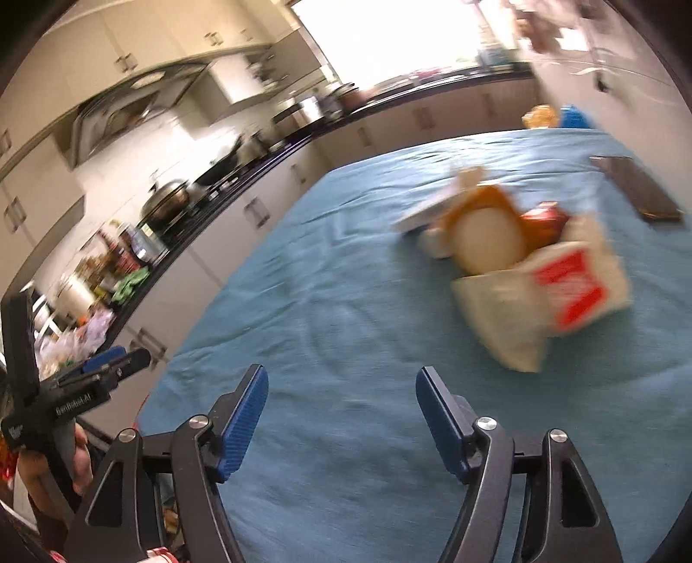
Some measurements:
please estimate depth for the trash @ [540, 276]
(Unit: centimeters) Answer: 11.2 centimeters
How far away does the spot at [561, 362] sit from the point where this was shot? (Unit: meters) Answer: 0.115 meters
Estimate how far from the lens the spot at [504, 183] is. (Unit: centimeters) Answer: 26.6 centimeters
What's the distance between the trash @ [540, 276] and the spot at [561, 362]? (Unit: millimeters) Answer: 56 millimeters
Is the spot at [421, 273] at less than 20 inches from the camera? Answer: yes
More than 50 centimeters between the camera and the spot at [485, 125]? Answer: yes
